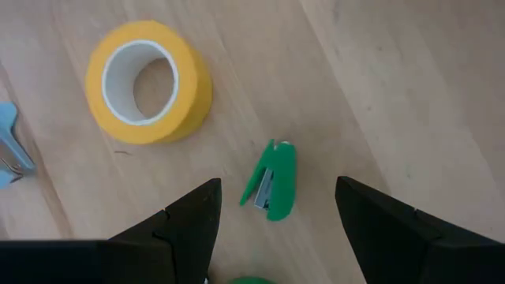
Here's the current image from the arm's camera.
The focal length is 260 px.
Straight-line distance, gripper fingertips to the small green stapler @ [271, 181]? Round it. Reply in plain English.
Right now, the small green stapler @ [271, 181] is 2 cm from the gripper tips.
